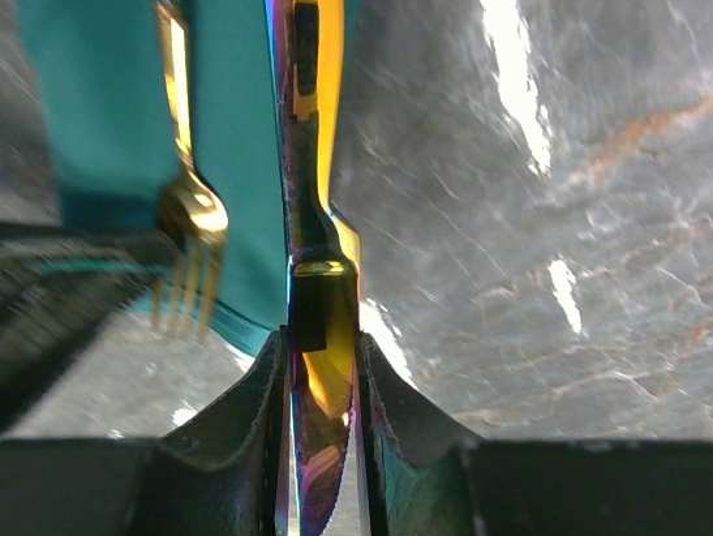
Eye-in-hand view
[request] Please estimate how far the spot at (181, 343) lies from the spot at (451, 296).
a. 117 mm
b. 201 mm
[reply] a.
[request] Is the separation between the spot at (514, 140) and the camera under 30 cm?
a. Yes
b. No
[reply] a.
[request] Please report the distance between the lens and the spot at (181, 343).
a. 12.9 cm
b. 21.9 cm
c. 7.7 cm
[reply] b.
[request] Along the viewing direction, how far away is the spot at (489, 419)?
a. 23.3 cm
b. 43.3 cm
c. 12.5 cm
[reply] a.
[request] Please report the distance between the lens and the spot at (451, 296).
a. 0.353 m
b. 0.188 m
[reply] b.
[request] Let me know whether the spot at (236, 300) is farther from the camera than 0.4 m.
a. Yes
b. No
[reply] b.
